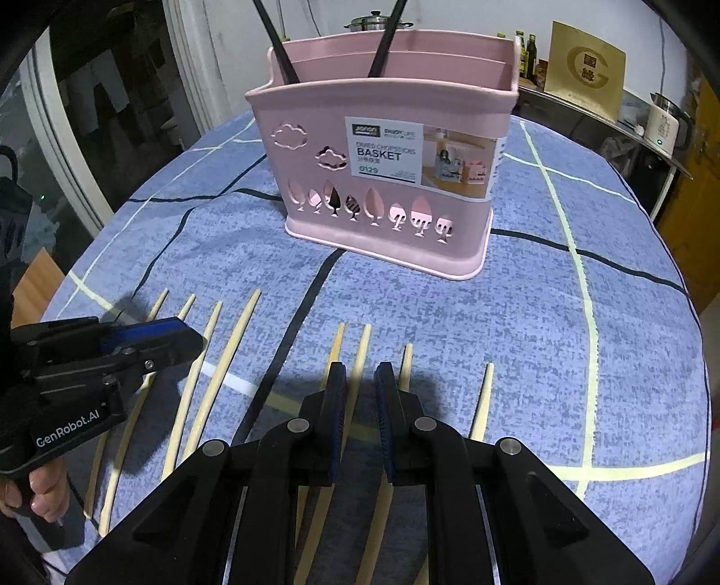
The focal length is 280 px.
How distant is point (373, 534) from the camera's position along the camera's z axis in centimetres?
8.4

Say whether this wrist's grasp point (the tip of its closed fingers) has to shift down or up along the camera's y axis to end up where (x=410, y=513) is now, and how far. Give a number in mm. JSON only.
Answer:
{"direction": "down", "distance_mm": 51}

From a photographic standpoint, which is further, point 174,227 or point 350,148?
point 174,227

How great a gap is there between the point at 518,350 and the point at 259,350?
0.137 m

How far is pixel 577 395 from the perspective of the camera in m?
0.104

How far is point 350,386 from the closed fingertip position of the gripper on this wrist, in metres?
0.007

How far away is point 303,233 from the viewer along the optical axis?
0.192 meters

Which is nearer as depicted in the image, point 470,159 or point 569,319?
point 470,159

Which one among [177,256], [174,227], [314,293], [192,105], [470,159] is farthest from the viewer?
[192,105]

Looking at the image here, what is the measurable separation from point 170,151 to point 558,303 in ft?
12.004

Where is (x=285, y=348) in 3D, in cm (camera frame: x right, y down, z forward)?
(-3.9, 2.5, 14.2)

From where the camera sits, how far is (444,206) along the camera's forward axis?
0.129m

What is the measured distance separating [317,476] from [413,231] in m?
0.132

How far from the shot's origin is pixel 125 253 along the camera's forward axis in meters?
0.223

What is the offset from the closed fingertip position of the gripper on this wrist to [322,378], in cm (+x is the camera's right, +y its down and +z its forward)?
(-1.8, 0.1, 0.1)

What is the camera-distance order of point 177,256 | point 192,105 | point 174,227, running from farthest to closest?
point 192,105
point 174,227
point 177,256

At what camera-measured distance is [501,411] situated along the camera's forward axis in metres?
0.109

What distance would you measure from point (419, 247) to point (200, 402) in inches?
6.06

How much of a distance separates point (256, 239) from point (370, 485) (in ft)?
0.582

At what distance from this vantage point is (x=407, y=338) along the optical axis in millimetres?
138

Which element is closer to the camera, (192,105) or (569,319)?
(569,319)

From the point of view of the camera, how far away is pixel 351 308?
0.152 metres

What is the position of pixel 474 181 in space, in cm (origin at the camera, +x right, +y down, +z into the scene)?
(5.3, -5.5, 11.0)

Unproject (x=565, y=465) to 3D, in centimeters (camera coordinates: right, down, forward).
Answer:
(9.8, 7.7, 8.6)

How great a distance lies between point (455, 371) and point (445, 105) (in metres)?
0.119

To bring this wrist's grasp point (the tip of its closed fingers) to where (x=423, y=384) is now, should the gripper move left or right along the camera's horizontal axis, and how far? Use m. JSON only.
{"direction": "right", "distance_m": 0.029}

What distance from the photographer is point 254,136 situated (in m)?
0.360
